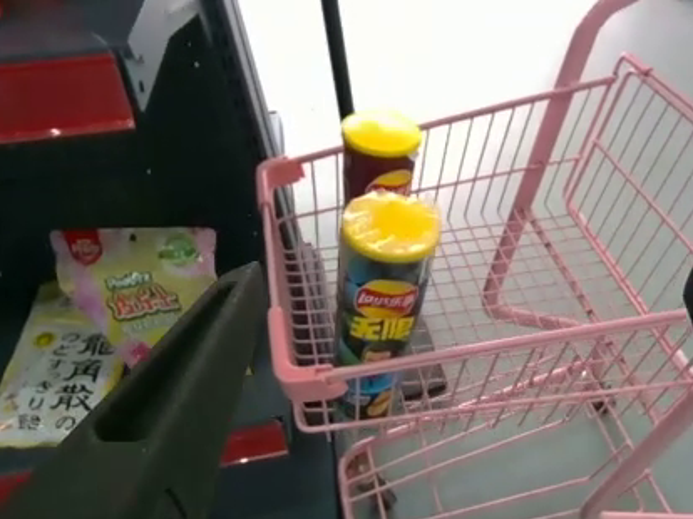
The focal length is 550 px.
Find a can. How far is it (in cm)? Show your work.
Pixel: (382, 134)
Edges: (344, 157), (414, 155)
Size in pixels = √((414 − 344)² + (157 − 155)²) = 70 px
Actual size ≈ 6.0 cm
Depth = focal length × actual size ÷ size in pixels = 550 × 6.0 ÷ 70 = 47.1 cm
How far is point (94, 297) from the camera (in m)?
0.575
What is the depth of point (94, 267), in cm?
56.6
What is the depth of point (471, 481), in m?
1.115
